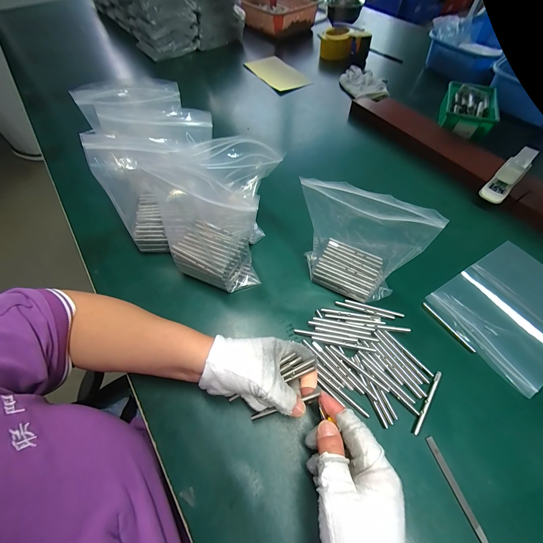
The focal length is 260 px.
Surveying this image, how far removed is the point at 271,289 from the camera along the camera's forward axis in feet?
1.237

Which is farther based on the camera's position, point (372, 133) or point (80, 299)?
point (372, 133)

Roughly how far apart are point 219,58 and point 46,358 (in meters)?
0.992

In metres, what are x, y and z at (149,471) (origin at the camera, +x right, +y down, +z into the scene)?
(-0.116, 0.190, 0.247)

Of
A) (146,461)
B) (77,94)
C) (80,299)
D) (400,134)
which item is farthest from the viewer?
(400,134)

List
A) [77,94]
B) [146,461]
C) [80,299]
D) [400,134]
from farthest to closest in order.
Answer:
[400,134] → [77,94] → [80,299] → [146,461]

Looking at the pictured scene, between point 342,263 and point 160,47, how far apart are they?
0.860 metres

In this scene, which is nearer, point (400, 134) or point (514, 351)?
point (514, 351)

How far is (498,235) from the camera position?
42.3 centimetres

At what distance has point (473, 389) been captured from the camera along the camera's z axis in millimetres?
301

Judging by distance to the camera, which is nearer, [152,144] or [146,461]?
[146,461]

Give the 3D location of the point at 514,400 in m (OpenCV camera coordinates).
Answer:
(0.275, 0.146, 0.293)

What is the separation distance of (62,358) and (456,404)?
431 mm

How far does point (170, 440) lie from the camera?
278 mm

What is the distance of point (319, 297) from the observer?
0.365m

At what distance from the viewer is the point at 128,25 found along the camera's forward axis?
0.940 meters

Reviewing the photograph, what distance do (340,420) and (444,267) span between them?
27.5 centimetres

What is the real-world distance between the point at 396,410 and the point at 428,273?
0.634ft

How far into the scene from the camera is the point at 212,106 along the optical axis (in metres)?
0.690

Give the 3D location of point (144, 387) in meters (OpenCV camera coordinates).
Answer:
(-0.148, 0.135, 0.303)

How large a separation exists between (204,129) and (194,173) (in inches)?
3.34

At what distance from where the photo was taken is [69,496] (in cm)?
18.6

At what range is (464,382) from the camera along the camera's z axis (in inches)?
11.98
